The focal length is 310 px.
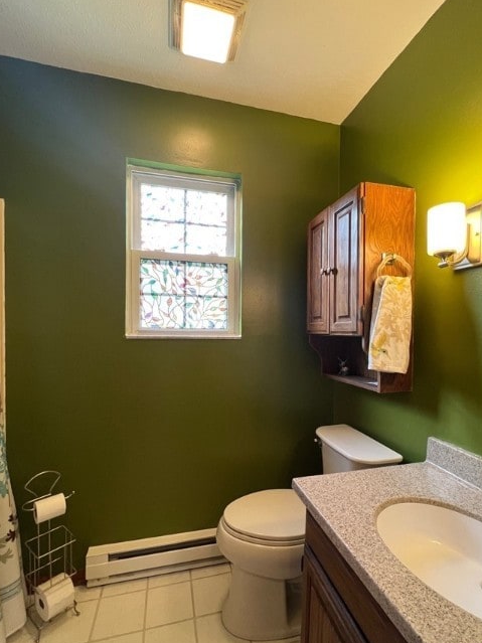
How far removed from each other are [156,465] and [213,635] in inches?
30.0

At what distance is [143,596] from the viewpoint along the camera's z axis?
1.45m

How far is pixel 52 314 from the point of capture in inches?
60.9

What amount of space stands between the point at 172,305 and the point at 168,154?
78 centimetres

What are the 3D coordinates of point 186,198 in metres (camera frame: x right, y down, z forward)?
(-0.31, -0.69, 1.84)

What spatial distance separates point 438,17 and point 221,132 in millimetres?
1010

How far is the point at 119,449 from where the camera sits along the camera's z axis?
159 cm

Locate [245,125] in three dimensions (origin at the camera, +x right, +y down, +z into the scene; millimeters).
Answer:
(26, -1073, 1811)

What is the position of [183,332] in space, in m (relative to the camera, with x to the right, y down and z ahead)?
(-0.31, 0.07, 1.73)

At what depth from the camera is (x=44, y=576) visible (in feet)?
4.88

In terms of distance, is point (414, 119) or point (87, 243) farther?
point (87, 243)

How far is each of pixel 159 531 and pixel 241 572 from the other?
1.85 feet

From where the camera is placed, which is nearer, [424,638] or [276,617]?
[424,638]

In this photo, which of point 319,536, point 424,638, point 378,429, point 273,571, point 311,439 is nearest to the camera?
point 424,638

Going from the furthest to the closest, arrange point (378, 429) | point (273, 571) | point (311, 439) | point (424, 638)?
1. point (311, 439)
2. point (378, 429)
3. point (273, 571)
4. point (424, 638)

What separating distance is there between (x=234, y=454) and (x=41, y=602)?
104 cm

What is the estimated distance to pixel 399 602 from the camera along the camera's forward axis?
1.74 feet

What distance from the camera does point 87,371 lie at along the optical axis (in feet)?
5.16

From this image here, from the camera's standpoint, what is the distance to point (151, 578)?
5.13 feet

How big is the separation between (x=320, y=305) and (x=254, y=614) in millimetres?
1408

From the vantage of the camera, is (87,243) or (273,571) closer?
(273,571)

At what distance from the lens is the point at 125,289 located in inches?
64.6

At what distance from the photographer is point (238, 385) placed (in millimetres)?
1741
